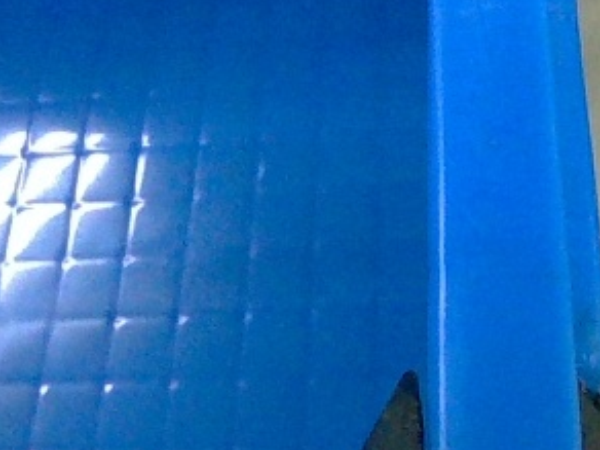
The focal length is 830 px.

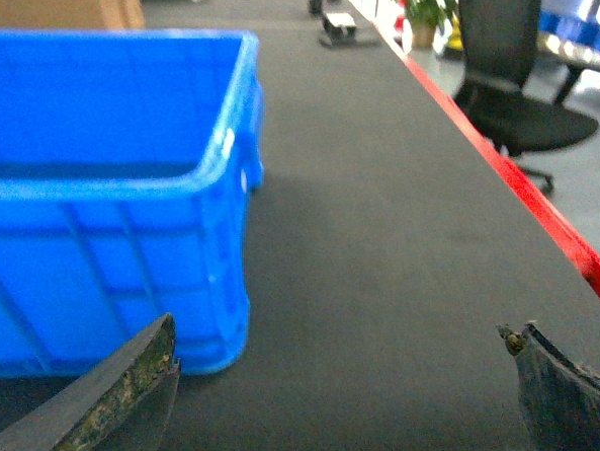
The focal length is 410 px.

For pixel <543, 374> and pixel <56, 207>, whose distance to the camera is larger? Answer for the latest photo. Pixel <56, 207>
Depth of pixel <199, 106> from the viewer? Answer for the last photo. 19.1 inches
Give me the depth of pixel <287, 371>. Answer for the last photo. 12.1 inches
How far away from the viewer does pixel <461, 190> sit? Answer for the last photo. 20.7 inches
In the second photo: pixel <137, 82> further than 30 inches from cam No
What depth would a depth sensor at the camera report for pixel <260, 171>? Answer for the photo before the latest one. 11.4 inches
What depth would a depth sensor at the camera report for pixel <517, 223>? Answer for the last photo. 18.3 inches
